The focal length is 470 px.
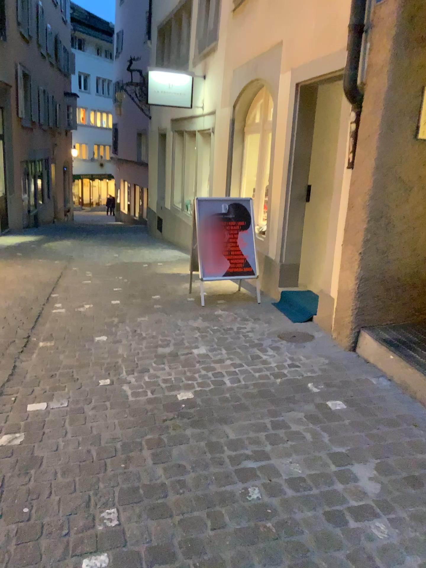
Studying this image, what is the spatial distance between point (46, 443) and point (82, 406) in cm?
38

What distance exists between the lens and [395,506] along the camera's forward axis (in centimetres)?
190

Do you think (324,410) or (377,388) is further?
(377,388)

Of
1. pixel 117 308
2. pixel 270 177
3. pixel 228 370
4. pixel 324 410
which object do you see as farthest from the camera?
pixel 270 177

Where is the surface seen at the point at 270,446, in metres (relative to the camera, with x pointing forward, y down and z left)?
(2.30, 0.82, -0.29)

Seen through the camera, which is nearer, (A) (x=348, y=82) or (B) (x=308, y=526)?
(B) (x=308, y=526)

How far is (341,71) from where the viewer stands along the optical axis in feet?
11.7

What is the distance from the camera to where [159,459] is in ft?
7.14

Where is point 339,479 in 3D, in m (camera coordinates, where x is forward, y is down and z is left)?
(2.06, 0.88, -0.56)

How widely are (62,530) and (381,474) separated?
4.45 ft

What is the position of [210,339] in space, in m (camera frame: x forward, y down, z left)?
(3.73, 0.49, 0.01)

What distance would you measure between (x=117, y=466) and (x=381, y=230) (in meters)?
2.35

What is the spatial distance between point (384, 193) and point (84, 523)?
8.86ft

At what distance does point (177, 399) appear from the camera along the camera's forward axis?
275 centimetres

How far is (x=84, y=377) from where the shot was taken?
9.93ft

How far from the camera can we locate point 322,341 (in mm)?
3691

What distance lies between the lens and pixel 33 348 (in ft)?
11.6

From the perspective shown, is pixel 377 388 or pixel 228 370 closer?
pixel 377 388

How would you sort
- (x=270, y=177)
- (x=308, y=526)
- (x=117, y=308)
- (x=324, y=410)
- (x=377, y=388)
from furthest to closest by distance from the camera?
1. (x=270, y=177)
2. (x=117, y=308)
3. (x=377, y=388)
4. (x=324, y=410)
5. (x=308, y=526)

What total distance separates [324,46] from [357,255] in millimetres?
1837

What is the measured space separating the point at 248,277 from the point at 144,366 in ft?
6.68

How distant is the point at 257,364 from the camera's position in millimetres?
3268

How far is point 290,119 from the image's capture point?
459 cm
